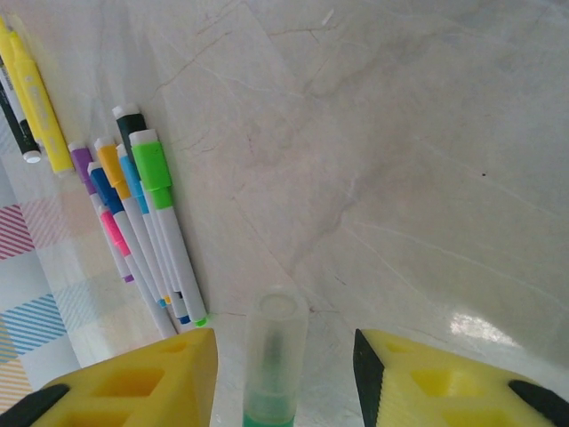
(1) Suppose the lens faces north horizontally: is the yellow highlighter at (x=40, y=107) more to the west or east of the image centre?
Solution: West.
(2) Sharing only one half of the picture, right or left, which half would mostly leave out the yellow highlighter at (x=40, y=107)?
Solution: Right.
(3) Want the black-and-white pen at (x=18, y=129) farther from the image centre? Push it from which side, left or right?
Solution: Right.
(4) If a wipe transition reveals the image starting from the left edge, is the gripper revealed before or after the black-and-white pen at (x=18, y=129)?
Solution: After.
